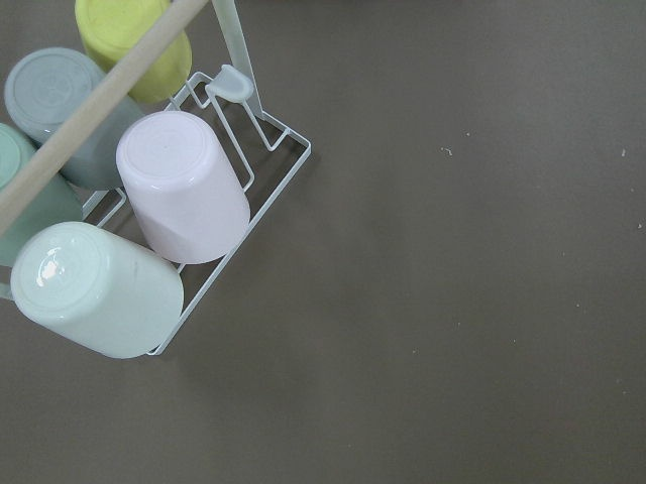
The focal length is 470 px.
Prompt: Please tell me the depth of the surface at <19, 450> as seen from the camera. (in cm) No need to be exact.
Response: Around 37 cm

Prompt: How far does the cup rack @ <276, 190> lie from the point of view of this shot? (in cm) No need to be exact.
Response: Around 42 cm

Prompt: Let me know the depth of the surface at <400, 442>. (in cm) No need to be exact.
Response: Around 37 cm

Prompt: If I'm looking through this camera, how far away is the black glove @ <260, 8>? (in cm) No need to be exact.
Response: No black glove in this image

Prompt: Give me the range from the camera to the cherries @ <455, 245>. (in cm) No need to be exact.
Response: Not in view

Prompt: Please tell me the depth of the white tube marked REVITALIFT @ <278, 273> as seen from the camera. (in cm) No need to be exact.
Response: White tube marked REVITALIFT not visible

